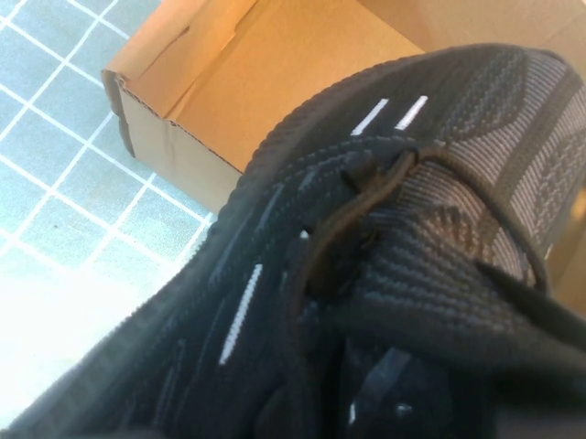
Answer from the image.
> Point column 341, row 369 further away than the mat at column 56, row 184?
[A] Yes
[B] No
B
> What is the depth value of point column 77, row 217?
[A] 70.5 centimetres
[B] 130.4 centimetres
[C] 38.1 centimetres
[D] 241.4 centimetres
C
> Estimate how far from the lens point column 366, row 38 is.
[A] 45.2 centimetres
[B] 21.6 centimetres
A
